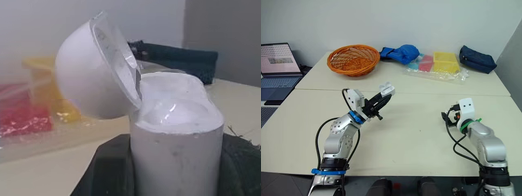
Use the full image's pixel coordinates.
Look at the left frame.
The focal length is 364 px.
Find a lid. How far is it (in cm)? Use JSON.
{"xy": [91, 70], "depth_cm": 7.2}
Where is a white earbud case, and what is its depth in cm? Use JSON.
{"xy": [173, 161], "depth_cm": 7.4}
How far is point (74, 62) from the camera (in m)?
0.073
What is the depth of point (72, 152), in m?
0.424
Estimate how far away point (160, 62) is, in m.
0.744
